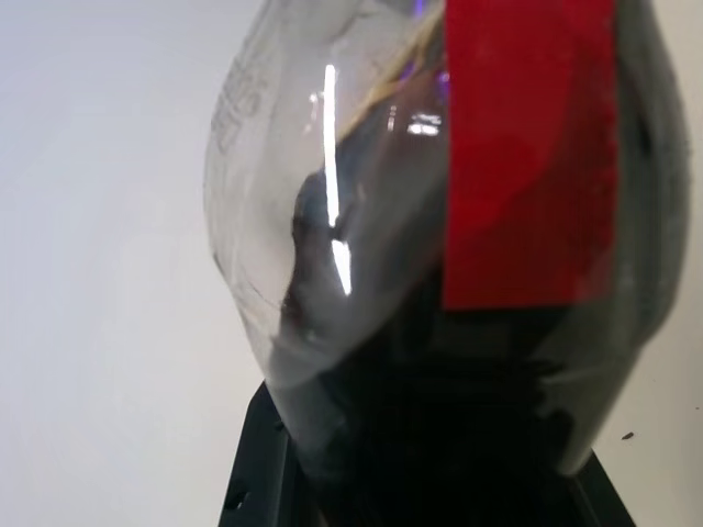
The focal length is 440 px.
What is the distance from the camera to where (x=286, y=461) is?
0.214 feet

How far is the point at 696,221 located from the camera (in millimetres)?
172

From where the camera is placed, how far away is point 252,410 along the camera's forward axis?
75 millimetres

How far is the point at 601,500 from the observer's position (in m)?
0.067

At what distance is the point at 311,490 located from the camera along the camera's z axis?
0.212ft

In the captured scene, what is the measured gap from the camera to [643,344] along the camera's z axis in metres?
0.172

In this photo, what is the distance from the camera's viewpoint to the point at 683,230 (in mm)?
173

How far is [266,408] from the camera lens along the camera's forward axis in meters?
0.073
